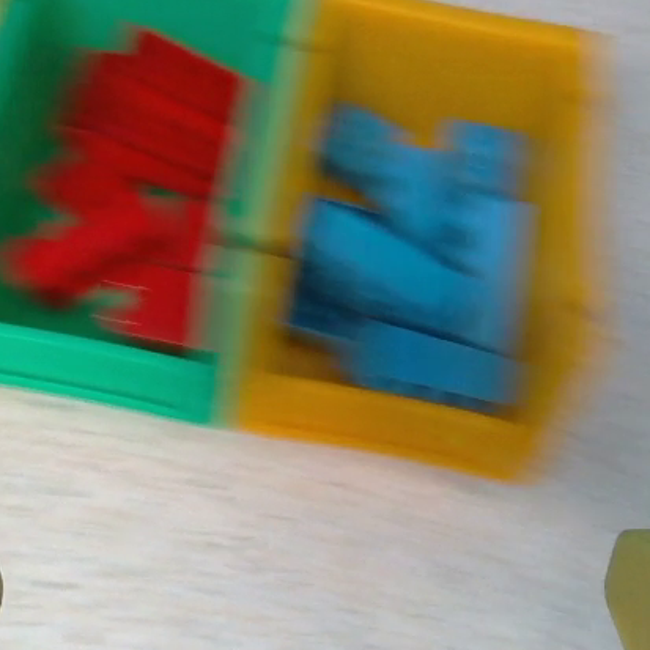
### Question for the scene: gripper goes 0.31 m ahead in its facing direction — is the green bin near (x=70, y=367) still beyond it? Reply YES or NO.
NO

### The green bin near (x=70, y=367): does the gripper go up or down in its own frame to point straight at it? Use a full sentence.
In gripper coordinates, pointing straight at the green bin near (x=70, y=367) requires the gripper to move down.

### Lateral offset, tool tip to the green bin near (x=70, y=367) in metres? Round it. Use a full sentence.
The lateral shift required before the jaws line up with the green bin near (x=70, y=367) is 0.09 m to the left.

